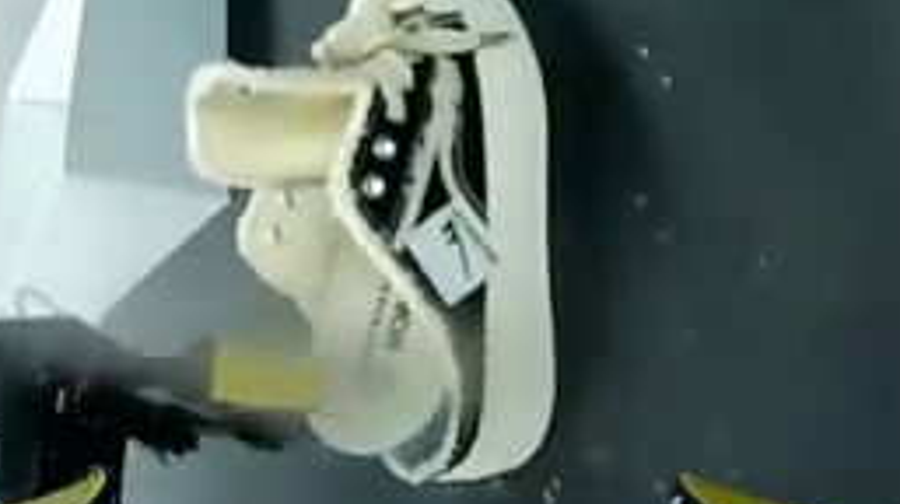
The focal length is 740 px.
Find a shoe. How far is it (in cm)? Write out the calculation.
Location: (390, 159)
Edges: (330, 32), (524, 459)
Apparent size = √((524 − 330)² + (459 − 32)²) = 469 px
Real size ≈ 20.4 cm
Distance from the camera = focal length × real size ÷ apparent size = 740 × 20.4 ÷ 469 = 32.2 cm
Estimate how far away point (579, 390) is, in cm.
30.0
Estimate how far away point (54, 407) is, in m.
0.285
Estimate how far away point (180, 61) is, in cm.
60.6
